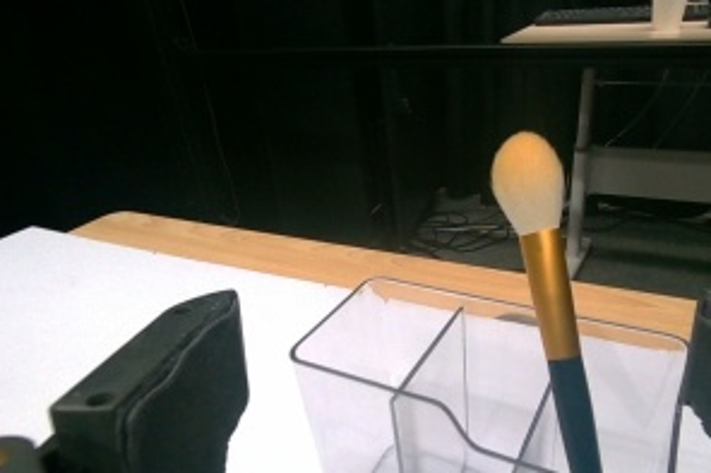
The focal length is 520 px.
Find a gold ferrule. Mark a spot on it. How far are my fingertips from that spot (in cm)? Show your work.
Where the fingertips would meet: pixel (457, 321), depth ≈ 11.2 cm
Gold ferrule: pixel (539, 243), depth ≈ 18.3 cm
Forward = object depth - fingertip depth = 18.3 - 11.2 = 7.1 cm
Right of the fingertips ≈ 3.4 cm
Down from the fingertips ≈ -2.2 cm
Straight-line distance = √(forward² + right² + down²) = √(7.1² + 3.4² + (-2.2)²) = 8.2 cm
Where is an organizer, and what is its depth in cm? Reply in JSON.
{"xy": [423, 370], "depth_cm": 18.5}
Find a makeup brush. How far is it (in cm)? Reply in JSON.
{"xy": [524, 164], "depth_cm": 18.0}
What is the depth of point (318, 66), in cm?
116.8
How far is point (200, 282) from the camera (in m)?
0.445
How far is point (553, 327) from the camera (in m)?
0.181
